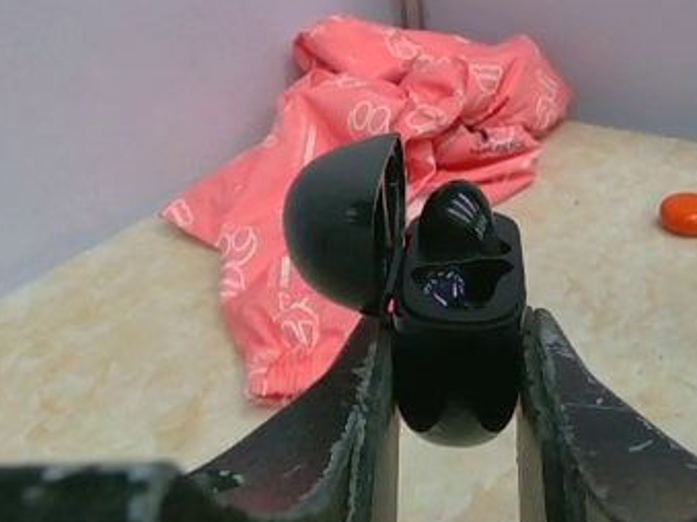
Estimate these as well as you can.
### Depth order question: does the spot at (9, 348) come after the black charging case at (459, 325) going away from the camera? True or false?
true

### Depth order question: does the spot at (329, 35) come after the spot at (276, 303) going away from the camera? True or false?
true

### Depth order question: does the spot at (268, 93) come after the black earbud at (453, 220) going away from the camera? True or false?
true

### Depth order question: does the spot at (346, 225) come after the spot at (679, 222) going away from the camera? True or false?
false

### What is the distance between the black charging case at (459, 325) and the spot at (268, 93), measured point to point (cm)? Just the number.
77.1

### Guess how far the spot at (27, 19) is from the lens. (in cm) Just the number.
65.3

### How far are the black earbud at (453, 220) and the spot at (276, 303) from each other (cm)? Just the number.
43.7

